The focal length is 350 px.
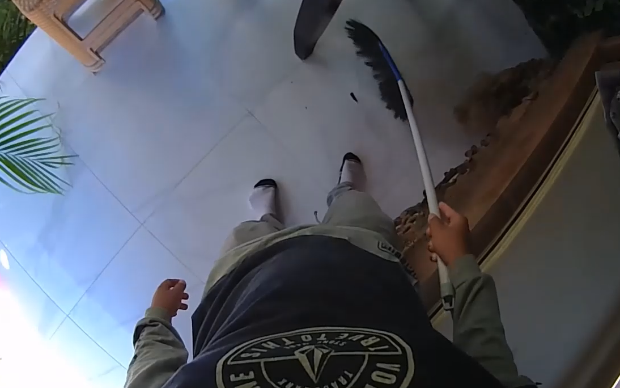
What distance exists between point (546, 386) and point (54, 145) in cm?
201.3

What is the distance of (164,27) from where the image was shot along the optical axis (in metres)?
1.22

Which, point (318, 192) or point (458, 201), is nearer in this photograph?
point (458, 201)

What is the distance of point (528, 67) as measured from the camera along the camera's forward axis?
117.6 centimetres

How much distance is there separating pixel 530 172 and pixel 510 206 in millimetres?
119

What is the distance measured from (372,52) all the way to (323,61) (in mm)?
202

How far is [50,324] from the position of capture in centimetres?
128.8

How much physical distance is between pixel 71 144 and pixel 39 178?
0.655 feet

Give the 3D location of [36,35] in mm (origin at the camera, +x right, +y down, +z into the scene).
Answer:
(-1295, -815, 1177)

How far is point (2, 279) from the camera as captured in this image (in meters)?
1.23

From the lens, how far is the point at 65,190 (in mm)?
1199

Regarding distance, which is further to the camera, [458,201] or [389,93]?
[389,93]

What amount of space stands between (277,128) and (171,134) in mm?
418

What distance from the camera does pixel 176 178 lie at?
51.08 inches

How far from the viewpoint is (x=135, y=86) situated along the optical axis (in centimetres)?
122.3

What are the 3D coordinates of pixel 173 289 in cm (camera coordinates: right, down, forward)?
(-26.3, 18.3, 61.8)

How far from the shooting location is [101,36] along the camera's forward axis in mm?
998

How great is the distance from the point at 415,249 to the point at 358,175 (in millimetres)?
508

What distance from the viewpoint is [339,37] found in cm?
125.4

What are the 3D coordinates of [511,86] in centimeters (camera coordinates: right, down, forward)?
(80.6, -43.4, 117.3)
